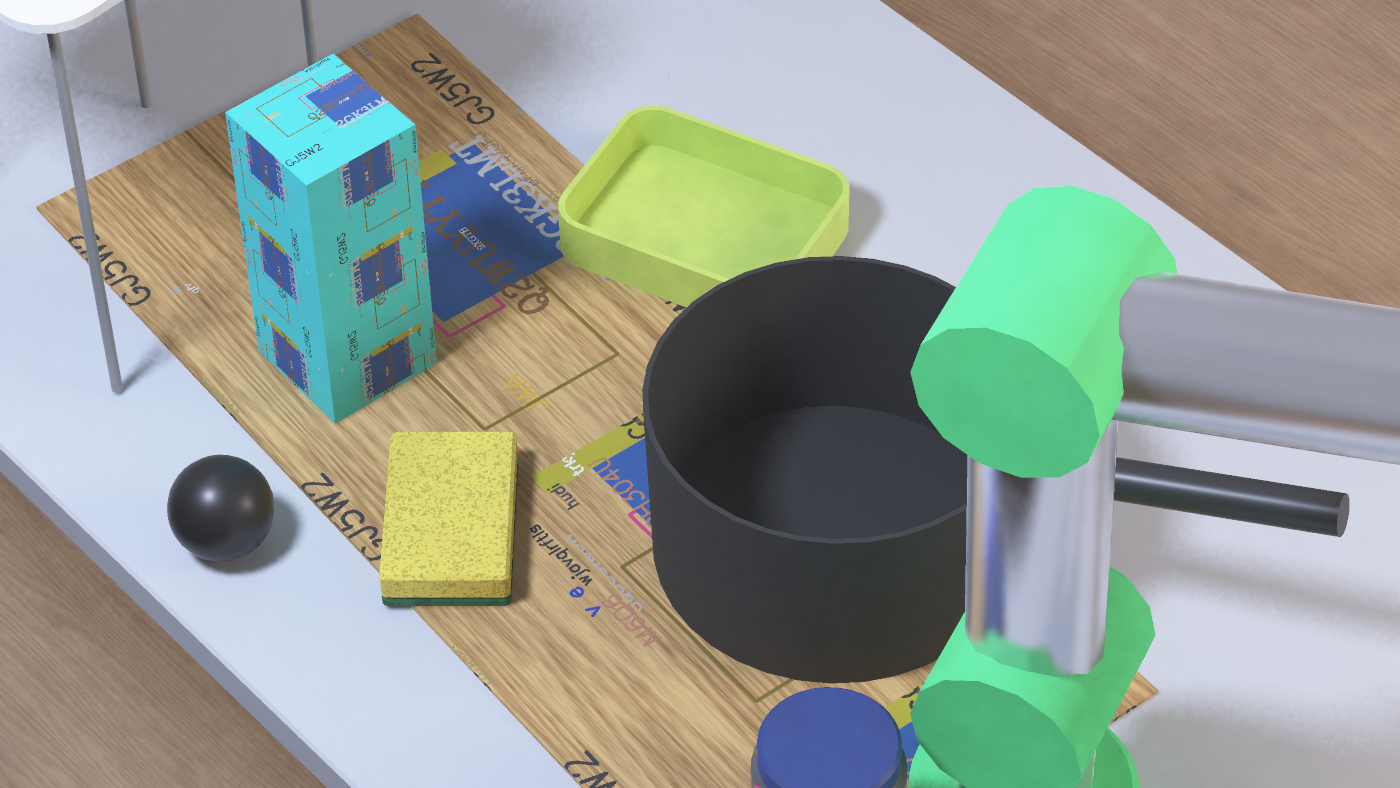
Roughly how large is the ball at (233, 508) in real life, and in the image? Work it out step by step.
Real span ≈ 5.6 cm
Edge pixels: (167, 508), (274, 508)
Span in the image = 274 - 167 = 107 px
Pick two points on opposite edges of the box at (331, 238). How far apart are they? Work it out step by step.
Real span ≈ 10.1 cm
Edge pixels: (245, 250), (423, 226)
Span in the image = √((423 - 245)² + (250 - 226)²) = 180 px
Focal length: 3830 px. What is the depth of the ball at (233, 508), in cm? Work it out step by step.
Distance = focal length · real span / span in the image = 3830 · 5.6 / 107 = 200.4 cm
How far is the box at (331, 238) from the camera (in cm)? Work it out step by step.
Distance = focal length · real span / span in the image = 3830 · 10.1 / 180 = 214.9 cm
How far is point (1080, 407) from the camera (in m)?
1.61
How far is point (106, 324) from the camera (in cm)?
208.5
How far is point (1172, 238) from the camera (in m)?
2.20
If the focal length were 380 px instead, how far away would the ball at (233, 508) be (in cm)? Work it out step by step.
Distance = focal length · real span / span in the image = 380 · 5.6 / 107 = 19.9 cm
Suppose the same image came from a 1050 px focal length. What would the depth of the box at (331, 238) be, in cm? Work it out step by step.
Distance = focal length · real span / span in the image = 1050 · 10.1 / 180 = 58.9 cm
